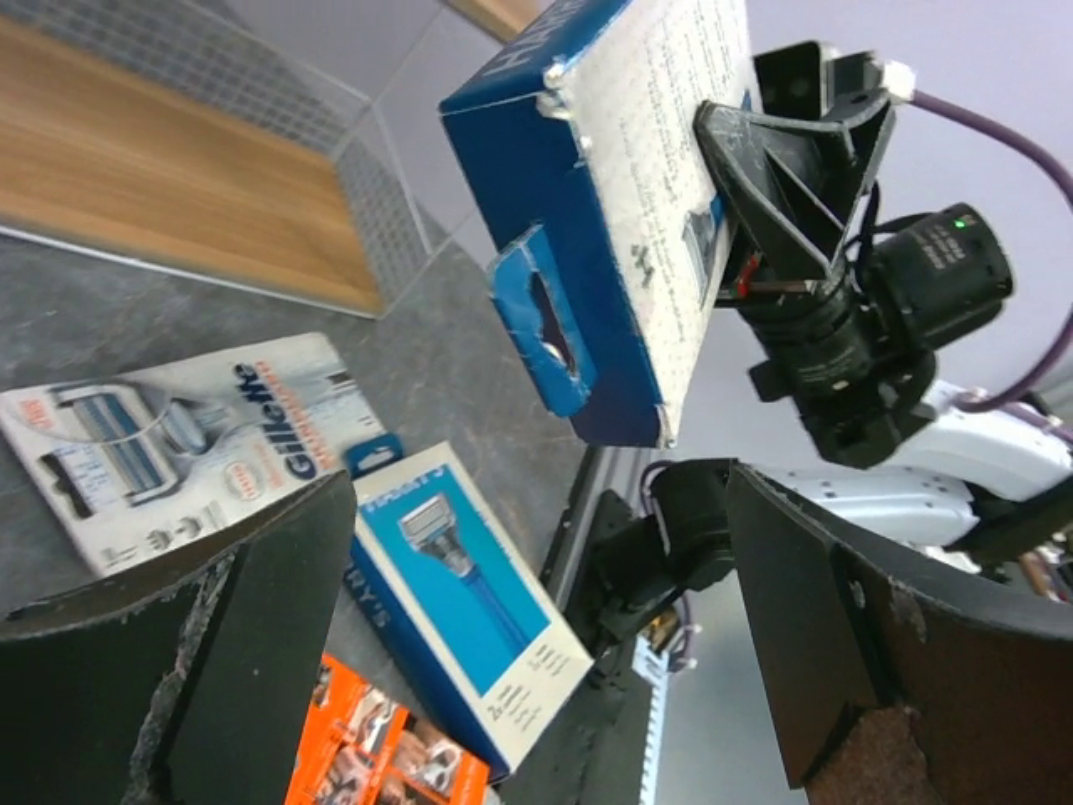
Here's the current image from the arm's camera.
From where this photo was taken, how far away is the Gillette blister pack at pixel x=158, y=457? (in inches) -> Depth: 13.1 inches.
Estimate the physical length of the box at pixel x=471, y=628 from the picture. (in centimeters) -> 18.6 centimeters end to end.
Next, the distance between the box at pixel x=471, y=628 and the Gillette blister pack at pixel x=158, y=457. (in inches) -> Roughly 7.9 inches in a straight line.
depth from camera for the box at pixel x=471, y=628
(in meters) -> Estimated at 0.401 meters.
